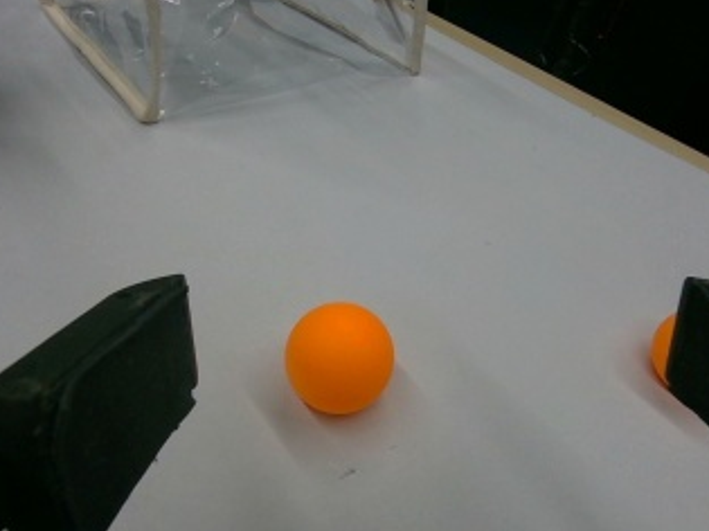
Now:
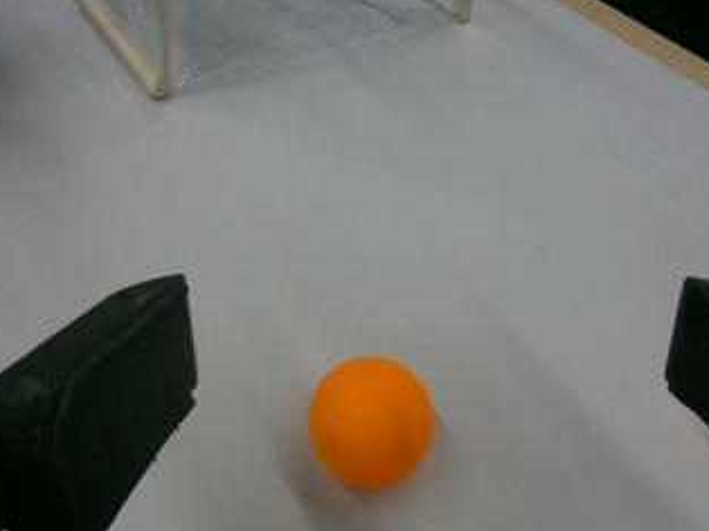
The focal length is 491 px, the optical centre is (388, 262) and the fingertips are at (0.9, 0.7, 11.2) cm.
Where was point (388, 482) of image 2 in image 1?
[354, 408]
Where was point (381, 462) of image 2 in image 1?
[348, 388]
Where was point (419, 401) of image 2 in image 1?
[385, 341]
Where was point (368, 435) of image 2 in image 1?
[337, 357]
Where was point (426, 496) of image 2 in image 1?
[389, 427]
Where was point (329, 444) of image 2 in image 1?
[304, 368]
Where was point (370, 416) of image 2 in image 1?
[340, 341]
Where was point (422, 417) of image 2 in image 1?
[386, 354]
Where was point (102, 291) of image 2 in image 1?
[102, 291]
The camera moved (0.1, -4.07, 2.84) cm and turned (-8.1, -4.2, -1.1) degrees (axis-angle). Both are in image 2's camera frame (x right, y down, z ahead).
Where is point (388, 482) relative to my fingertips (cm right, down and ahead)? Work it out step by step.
Match in image 1: (354, 408)
Lens distortion: small
Without the rotation = (354, 408) rotated by (8.1, 4.2, 1.1) degrees = (389, 334)
Disparity in y = 334 - 482 = -148 px
Pixels from centre = 334 - 262 = 72 px
Depth = (focal length * move down - pixels from centre * move ahead) / disparity = (491 * (-4.07) - 72 * 2.84) / (-148) = (-1998.37 - 204.48) / (-148) = -2202.85 / (-148) = 14.9 cm
Right of the camera = (x - centre x) * depth / focal length = (388 - 388) * 14.9 / 491 = 0.0 cm
Down from the camera = (y - centre y) * depth / focal length = (482 - 262) * 14.9 / 491 = 6.7 cm
From the fingertips = (right, down, depth) - fingertips = (0.0, 6.7, 14.9) - (0.9, 0.7, 11.2) = (-0.9, 6.0, 3.7) cm
Would the fingertips close on that exact spot? no
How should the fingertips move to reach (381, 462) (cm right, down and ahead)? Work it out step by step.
Match in image 1: (348, 388)
Lens distortion: small
Without the rotation = (348, 388) rotated by (8.1, 4.2, 1.1) degrees = (383, 315)
Disparity in y = 315 - 462 = -147 px
Pixels from centre = 315 - 262 = 53 px
Depth = (focal length * move down - pixels from centre * move ahead) / disparity = (491 * (-4.07) - 53 * 2.84) / (-147) = (-1998.37 - 150.52) / (-147) = -2148.89 / (-147) = 14.6 cm
Right of the camera = (x - centre x) * depth / focal length = (381 - 388) * 14.6 / 491 = -0.2 cm
Down from the camera = (y - centre y) * depth / focal length = (462 - 262) * 14.6 / 491 = 5.9 cm
From the fingertips = (right, down, depth) - fingertips = (-0.2, 5.9, 14.6) - (0.9, 0.7, 11.2) = (-1.1, 5.2, 3.4) cm
Would the fingertips close on that exact spot? no
